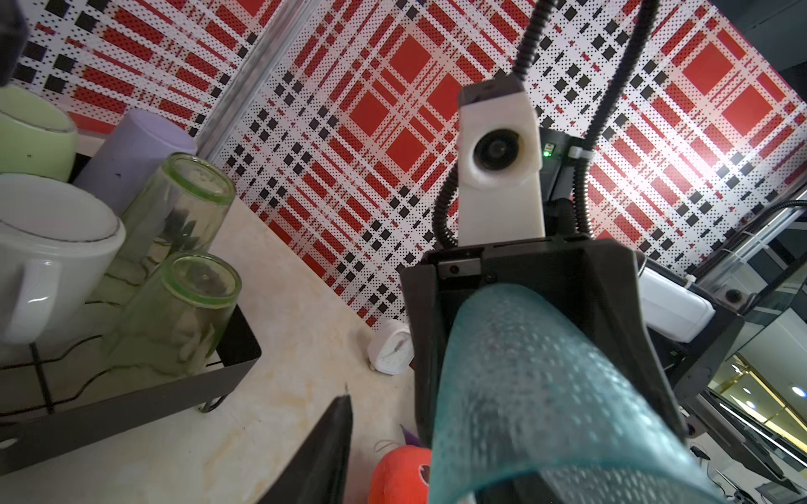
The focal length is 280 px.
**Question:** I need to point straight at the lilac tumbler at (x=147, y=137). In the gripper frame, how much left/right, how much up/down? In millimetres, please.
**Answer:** Left by 257 millimetres, up by 55 millimetres

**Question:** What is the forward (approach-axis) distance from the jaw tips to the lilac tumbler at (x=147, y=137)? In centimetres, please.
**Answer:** About 23.3 centimetres

